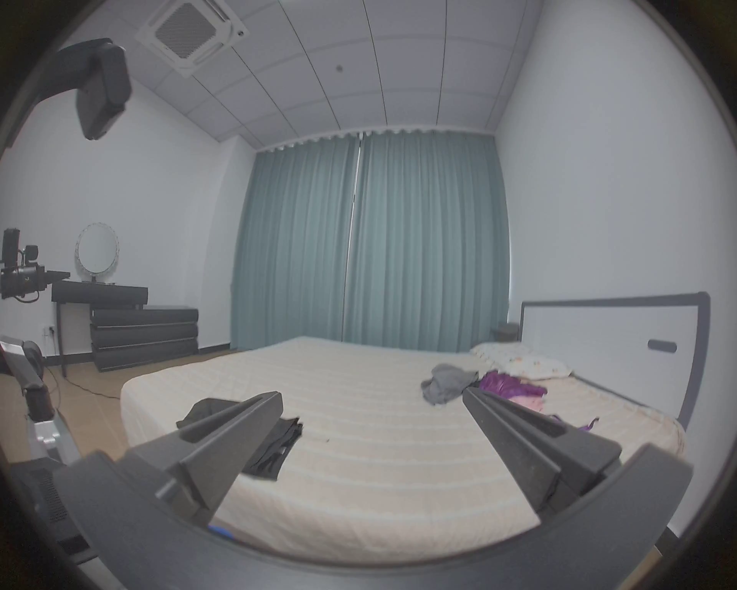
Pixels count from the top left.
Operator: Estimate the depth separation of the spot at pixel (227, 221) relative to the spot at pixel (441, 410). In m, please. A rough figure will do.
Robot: Approx. 1.5m
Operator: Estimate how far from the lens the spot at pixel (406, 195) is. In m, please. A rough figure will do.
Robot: Approx. 2.0m
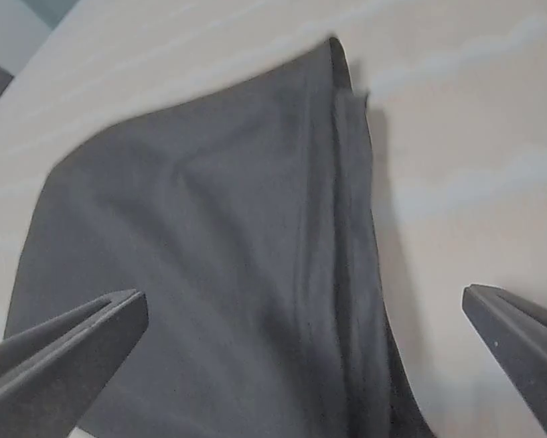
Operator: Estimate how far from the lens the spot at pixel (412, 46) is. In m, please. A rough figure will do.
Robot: Approx. 0.2m
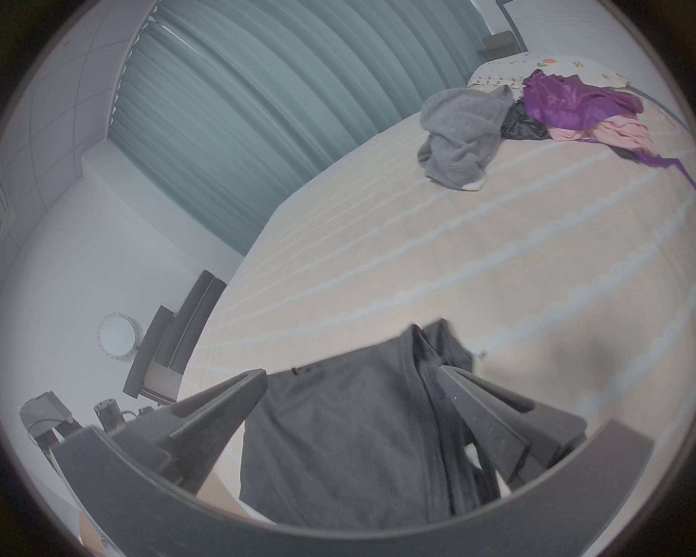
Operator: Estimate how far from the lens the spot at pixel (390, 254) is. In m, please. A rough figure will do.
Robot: Approx. 0.3m
